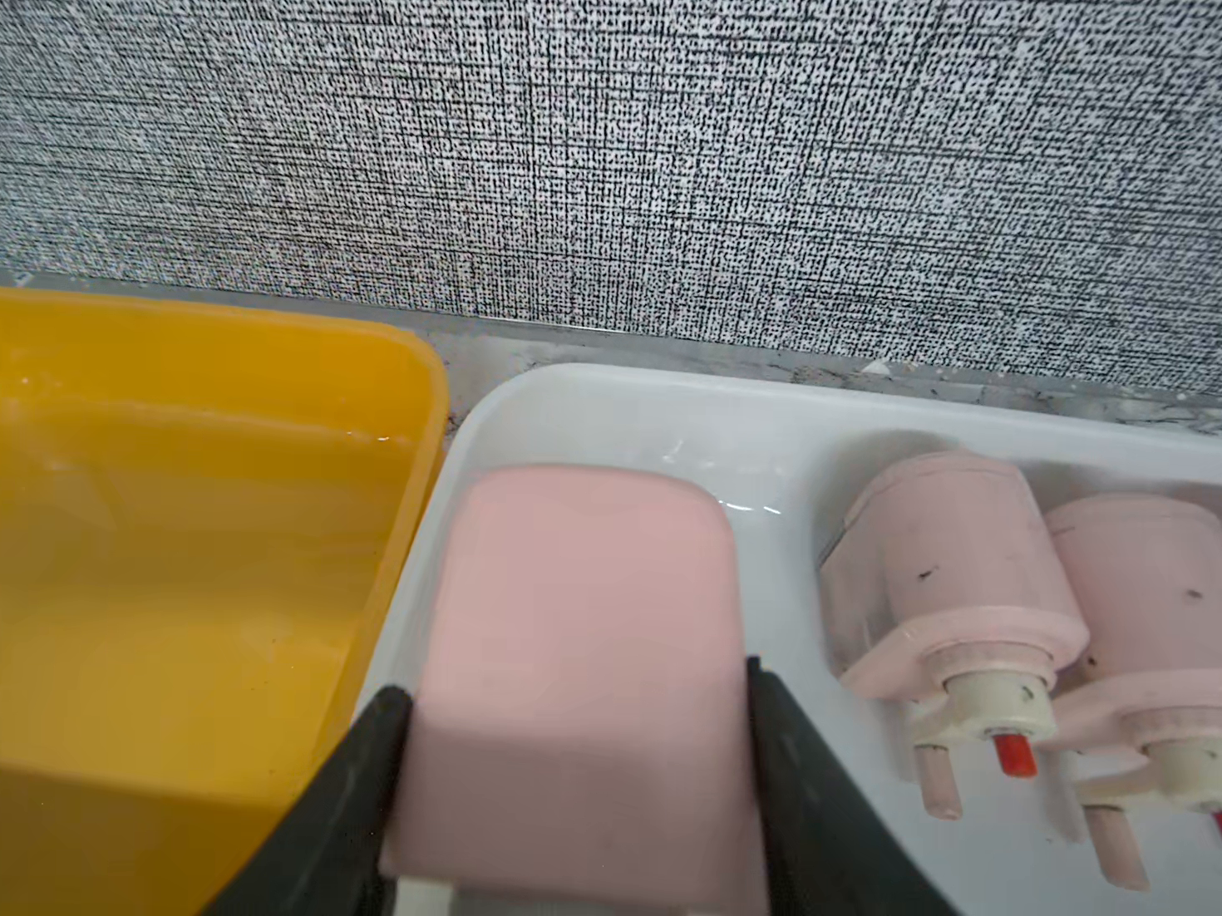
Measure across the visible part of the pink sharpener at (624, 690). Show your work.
True size ~ 5.1 cm
Edges: (417, 690), (750, 690)
Size in pixels = 750 - 417 = 333 px
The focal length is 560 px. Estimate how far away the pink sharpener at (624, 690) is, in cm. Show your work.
Depth = focal length * true size / size in pixels = 560 * 5.1 / 333 = 8.6 cm
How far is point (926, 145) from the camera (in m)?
0.290
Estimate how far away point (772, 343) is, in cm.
38.3
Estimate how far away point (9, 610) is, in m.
0.270
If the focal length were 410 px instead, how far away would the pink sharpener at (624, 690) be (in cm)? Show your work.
Depth = focal length * true size / size in pixels = 410 * 5.1 / 333 = 6.3 cm
